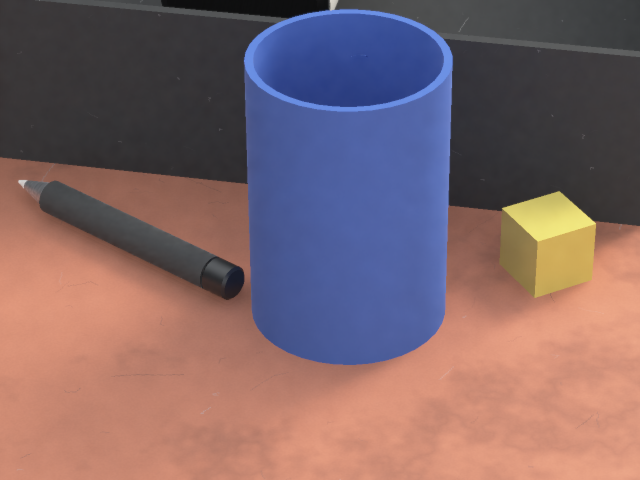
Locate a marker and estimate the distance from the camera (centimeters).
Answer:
(138, 238), 85.2 centimeters

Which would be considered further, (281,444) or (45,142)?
(45,142)

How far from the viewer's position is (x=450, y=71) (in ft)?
2.52

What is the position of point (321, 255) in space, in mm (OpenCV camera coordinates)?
(1, 5, 778)

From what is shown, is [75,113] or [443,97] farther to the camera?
[75,113]

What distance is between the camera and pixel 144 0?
1031mm

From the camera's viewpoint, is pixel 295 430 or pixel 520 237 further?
pixel 520 237

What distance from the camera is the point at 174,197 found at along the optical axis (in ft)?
2.94

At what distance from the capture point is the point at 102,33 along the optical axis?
0.88 m

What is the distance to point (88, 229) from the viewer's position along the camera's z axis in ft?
2.85

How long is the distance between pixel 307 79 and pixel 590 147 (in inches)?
4.78

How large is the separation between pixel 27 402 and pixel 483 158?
0.21 m

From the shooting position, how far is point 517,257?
0.84 m

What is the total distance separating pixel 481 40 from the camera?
847mm

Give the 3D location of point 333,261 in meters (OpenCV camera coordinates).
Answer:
(0.005, 0.007, 0.778)

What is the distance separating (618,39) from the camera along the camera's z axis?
3.269 feet

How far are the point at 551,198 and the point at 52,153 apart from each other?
0.21 meters

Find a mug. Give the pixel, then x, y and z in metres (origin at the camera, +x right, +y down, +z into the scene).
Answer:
(348, 184), at (0.010, -0.019, 0.760)

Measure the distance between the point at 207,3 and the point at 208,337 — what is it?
7.53 inches
